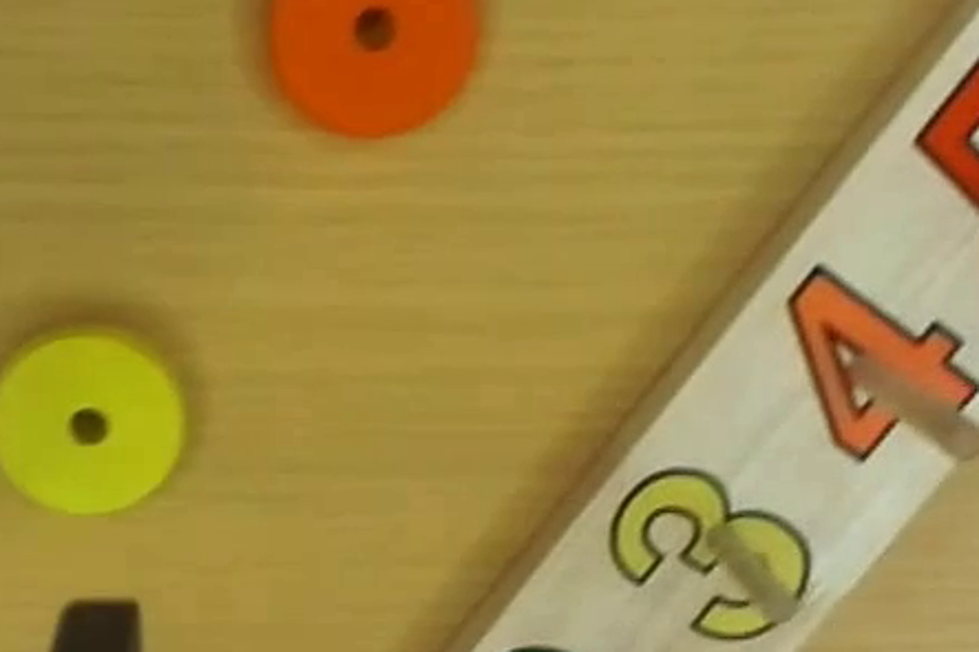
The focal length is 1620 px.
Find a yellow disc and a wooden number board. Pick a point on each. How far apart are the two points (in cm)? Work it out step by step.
Yellow disc: at (85, 414), depth ~ 30.9 cm
Wooden number board: at (920, 281), depth ~ 29.7 cm
Gap across the image ~ 15.6 cm
Depth gap = 30.9 - 29.7 = 1.2 cm
Total distance = sqrt(gap across the image**2 + depth gap**2) = sqrt(15.6**2 + 1.2**2) = 15.6 cm
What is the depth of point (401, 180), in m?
0.30
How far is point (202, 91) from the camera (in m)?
0.29
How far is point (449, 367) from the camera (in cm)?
31.3
